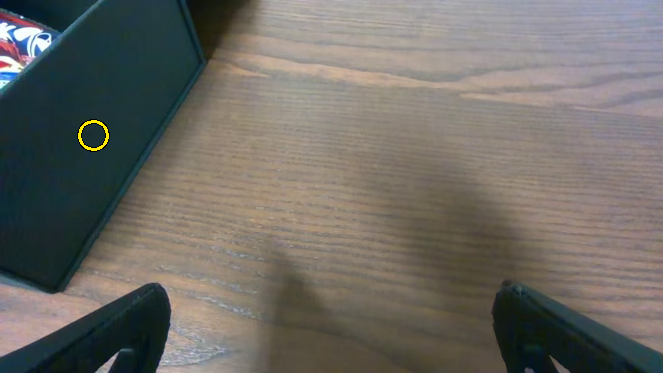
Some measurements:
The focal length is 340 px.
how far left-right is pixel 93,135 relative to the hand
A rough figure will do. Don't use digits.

twelve centimetres left

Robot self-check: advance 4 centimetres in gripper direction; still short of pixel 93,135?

yes

